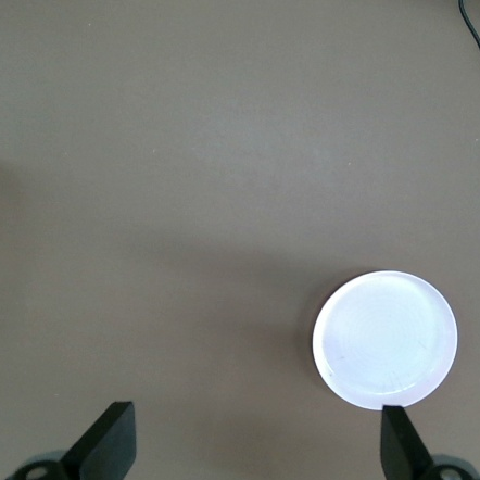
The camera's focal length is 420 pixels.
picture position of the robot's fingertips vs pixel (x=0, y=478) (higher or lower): higher
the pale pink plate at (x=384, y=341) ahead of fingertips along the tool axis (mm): 376
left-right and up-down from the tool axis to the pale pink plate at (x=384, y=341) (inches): right by 5.5, down by 3.5
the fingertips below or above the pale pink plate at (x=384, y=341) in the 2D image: below
